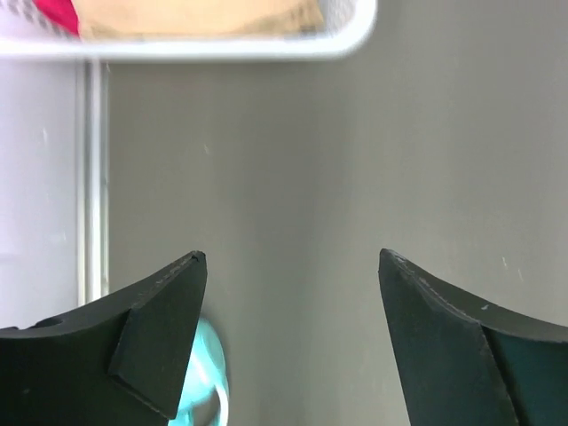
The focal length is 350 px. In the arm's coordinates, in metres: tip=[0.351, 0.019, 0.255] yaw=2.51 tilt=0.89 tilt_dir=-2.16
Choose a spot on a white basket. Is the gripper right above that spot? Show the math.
White basket: pixel (28, 35)
Going straight down, the gripper lands at: (303, 234)
Error right in the image ~ -0.267 m
Error up in the image ~ 0.195 m
Image right, in the arm's axes = (cos(yaw), sin(yaw)) = (cos(2.51), sin(2.51)) = (-0.807, 0.590)
Image up, in the arm's axes = (-sin(yaw), cos(yaw)) = (-0.590, -0.807)
Move = error right * image right + error up * image up = -0.267 * (-0.807, 0.590) + 0.195 * (-0.590, -0.807) = (0.100, -0.315) m
Goal = tip + move = (0.351, 0.019) + (0.100, -0.315) = (0.451, -0.296) m
Distance to move = sqrt(0.100**2 + (-0.315)**2) = 0.330 m
Lined up (within 0.02 m)? 0.330 >= 0.02, so no
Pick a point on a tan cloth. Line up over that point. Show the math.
Tan cloth: pixel (145, 19)
Going straight down, the gripper lands at: (303, 234)
Error right in the image ~ -0.152 m
Error up in the image ~ 0.210 m
Image right, in the arm's axes = (cos(yaw), sin(yaw)) = (cos(2.51), sin(2.51)) = (-0.807, 0.590)
Image up, in the arm's axes = (-sin(yaw), cos(yaw)) = (-0.590, -0.807)
Move = error right * image right + error up * image up = -0.152 * (-0.807, 0.590) + 0.210 * (-0.590, -0.807) = (-0.001, -0.259) m
Goal = tip + move = (0.351, 0.019) + (-0.001, -0.259) = (0.350, -0.240) m
Distance to move = sqrt((-0.001)**2 + (-0.259)**2) = 0.259 m
Lined up to begin with (within 0.02 m)? 0.259 >= 0.02, so no
